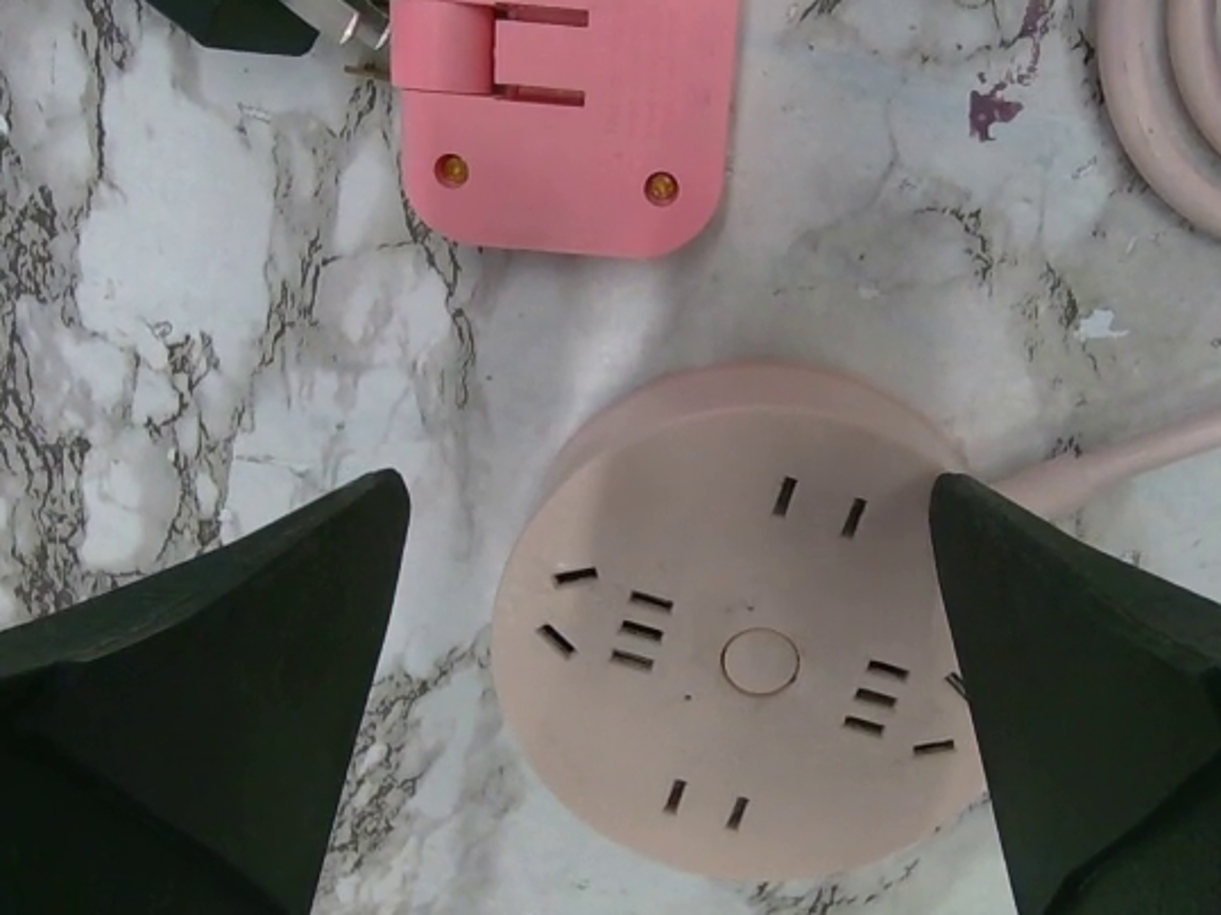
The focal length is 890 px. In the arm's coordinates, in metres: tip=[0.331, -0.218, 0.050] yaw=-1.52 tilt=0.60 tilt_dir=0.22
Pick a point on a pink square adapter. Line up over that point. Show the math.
Pink square adapter: at (567, 14)
Where the gripper would land: (672, 482)
Gap right in the picture ~ -0.018 m
Gap up in the picture ~ 0.078 m
Picture right, in the arm's axes = (cos(yaw), sin(yaw)) = (cos(-1.52), sin(-1.52)) = (0.051, -0.999)
Picture up, in the arm's axes = (-sin(yaw), cos(yaw)) = (0.999, 0.051)
Move = gap right * picture right + gap up * picture up = -0.018 * (0.051, -0.999) + 0.078 * (0.999, 0.051) = (0.077, 0.022) m
Goal = tip + move = (0.331, -0.218) + (0.077, 0.022) = (0.408, -0.196) m
Distance to move = sqrt(0.077**2 + 0.022**2) = 0.080 m
Lined up before moving (within 0.02 m)? 0.080 >= 0.02, so no
